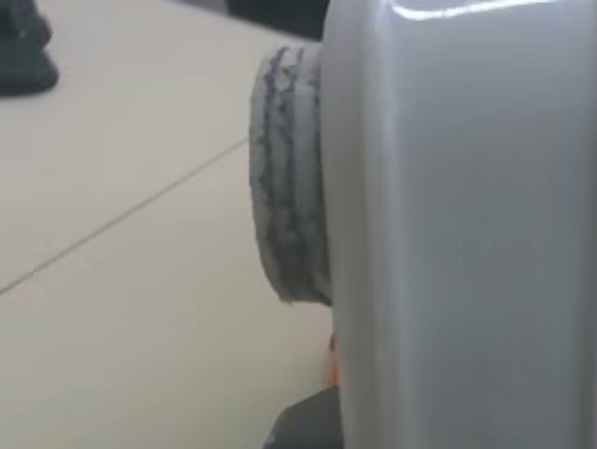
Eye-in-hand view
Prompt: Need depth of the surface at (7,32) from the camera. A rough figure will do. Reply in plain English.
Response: The surface at (7,32) sits 71cm from the camera.

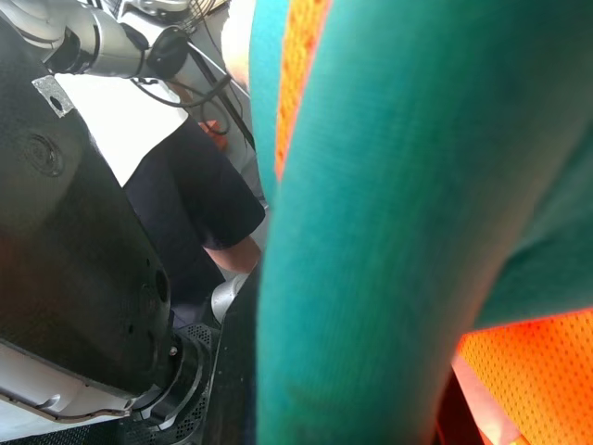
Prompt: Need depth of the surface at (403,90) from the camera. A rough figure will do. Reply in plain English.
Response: The surface at (403,90) sits 5cm from the camera.

